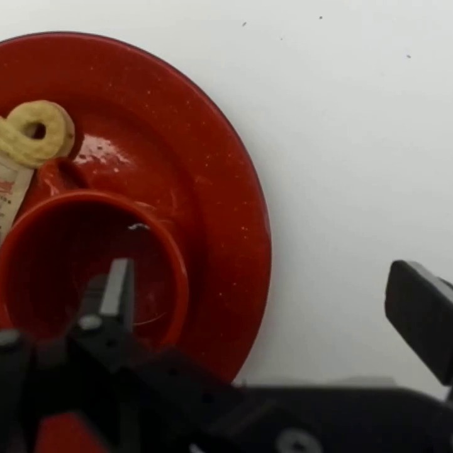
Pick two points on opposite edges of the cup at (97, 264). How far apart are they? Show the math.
True size: about 8.8 cm
Edge pixels: (8, 234), (188, 296)
Size in pixels = sqrt((188 - 8)^2 + (296 - 234)^2) = 190 px
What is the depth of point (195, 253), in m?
0.271
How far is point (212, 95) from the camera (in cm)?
27.1
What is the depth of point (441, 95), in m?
0.246
